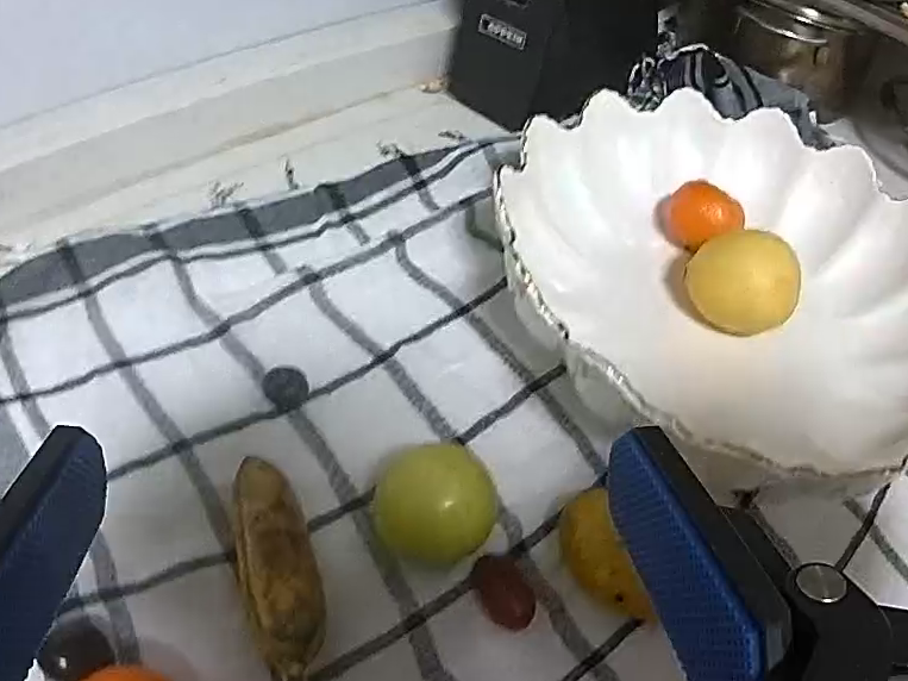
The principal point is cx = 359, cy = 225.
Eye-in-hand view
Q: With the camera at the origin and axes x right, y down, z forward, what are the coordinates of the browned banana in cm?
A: (-2.8, 11.9, 24.5)
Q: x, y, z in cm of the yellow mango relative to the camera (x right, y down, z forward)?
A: (8.9, 11.8, 24.7)
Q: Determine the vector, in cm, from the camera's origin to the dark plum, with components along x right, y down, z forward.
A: (-10.1, 14.8, 21.8)
